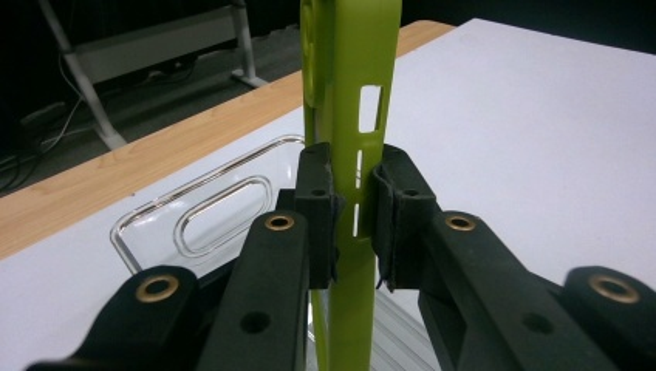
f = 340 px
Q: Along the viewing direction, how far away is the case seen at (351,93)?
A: 9.0 centimetres
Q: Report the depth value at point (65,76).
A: 123.7 centimetres
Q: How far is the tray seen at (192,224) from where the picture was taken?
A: 22.9 centimetres
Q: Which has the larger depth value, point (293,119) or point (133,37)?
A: point (133,37)
